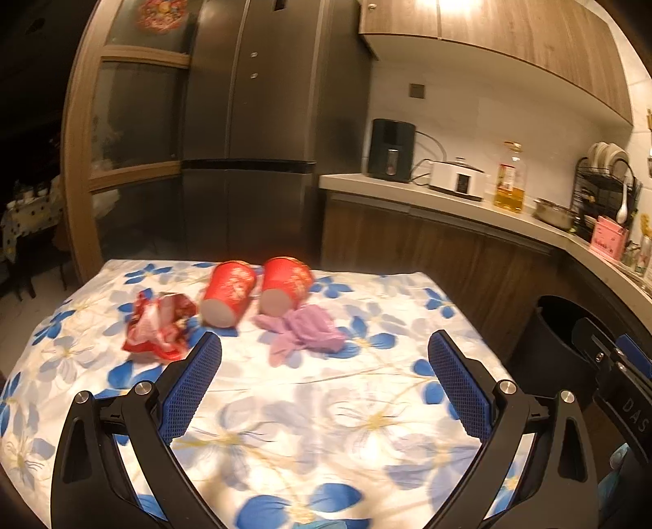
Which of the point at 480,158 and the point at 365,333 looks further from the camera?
the point at 480,158

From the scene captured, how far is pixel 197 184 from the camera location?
3.312 feet

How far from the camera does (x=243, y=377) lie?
9.46 inches

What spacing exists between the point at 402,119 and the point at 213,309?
1352 mm

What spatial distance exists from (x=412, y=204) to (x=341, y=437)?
780 mm

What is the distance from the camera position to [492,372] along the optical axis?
27.8 centimetres

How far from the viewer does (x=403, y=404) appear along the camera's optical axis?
22.5cm

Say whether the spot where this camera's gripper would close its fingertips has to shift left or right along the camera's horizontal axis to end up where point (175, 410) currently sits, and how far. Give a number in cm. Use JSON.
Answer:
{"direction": "left", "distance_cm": 4.9}

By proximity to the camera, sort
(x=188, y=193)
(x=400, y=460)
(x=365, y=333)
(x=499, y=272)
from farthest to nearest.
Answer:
1. (x=188, y=193)
2. (x=499, y=272)
3. (x=365, y=333)
4. (x=400, y=460)

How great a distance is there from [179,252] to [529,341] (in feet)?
4.95

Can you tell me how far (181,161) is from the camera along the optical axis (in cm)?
102.9

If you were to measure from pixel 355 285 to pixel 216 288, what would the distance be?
0.901ft

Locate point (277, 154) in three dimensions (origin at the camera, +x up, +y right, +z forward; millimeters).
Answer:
(389, -161, 803)

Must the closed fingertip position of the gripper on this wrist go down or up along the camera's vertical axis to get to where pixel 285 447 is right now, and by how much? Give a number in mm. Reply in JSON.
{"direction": "down", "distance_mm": 121}

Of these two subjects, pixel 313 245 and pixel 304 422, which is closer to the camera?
pixel 304 422

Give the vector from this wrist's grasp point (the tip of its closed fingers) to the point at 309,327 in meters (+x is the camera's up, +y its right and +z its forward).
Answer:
(-0.038, -0.017, 0.162)

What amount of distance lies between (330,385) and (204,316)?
0.593ft

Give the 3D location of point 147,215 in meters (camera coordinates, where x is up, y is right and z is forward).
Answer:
(0.260, -0.906, 1.044)

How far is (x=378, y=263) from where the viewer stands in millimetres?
945

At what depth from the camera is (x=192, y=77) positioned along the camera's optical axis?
81.7cm

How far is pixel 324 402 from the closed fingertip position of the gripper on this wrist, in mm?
137

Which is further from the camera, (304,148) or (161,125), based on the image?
(161,125)

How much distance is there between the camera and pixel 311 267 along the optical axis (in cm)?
103.2

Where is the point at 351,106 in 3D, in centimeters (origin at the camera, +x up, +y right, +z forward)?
(74.4, 12.8, 99.3)

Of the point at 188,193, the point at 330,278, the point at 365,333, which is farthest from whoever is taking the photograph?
the point at 188,193

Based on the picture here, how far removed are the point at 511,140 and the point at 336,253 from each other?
1152 millimetres

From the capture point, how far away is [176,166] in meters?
1.04
